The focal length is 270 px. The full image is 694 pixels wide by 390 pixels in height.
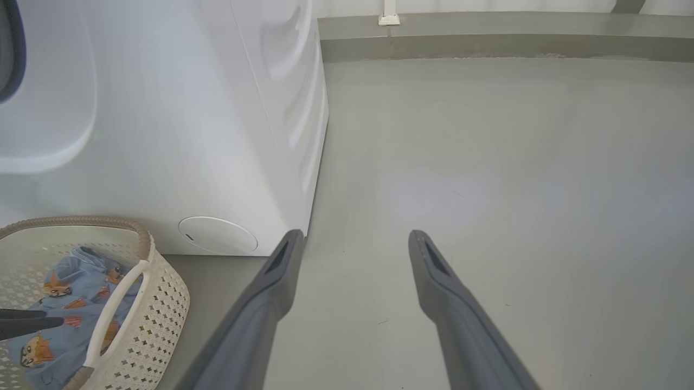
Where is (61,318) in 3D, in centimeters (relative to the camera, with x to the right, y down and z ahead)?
(-34.7, 15.3, 31.1)

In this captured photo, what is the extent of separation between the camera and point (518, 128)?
1.934ft

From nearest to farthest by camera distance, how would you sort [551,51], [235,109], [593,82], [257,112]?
[235,109]
[257,112]
[593,82]
[551,51]

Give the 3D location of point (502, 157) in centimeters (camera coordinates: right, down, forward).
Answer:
(31.9, -7.4, 53.4)

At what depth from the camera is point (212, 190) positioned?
286 mm

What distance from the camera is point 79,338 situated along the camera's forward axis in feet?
1.005

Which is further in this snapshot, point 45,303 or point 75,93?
point 45,303

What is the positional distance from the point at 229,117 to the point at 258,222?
0.151 metres

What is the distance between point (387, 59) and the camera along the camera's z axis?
0.865m

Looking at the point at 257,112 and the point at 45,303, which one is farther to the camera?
the point at 45,303

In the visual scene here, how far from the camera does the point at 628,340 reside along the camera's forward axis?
309mm

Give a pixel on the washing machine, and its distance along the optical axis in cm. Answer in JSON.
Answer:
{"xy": [190, 135], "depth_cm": 22.9}

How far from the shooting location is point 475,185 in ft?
1.614

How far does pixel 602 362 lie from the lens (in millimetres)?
299

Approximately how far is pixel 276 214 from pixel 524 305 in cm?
34.4

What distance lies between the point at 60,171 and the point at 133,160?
4.20 inches

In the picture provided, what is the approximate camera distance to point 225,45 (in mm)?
187

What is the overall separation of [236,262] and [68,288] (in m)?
0.217
